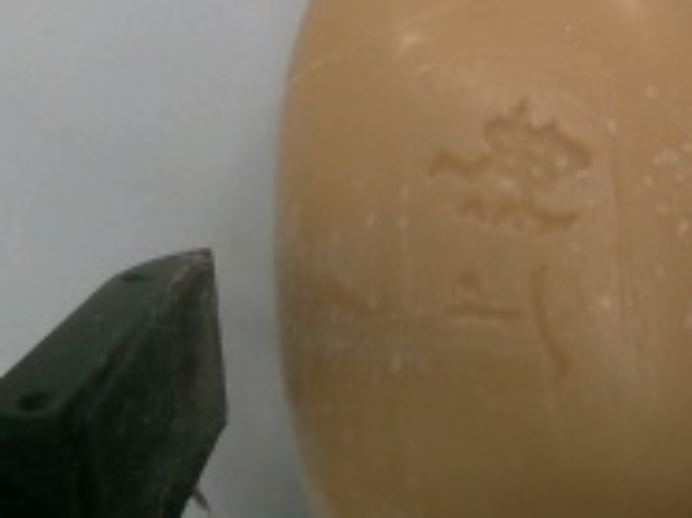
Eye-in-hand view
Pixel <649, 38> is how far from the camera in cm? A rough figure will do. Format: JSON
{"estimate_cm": 9}

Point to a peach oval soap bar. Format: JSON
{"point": [519, 257]}

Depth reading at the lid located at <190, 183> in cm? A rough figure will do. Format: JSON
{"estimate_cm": null}

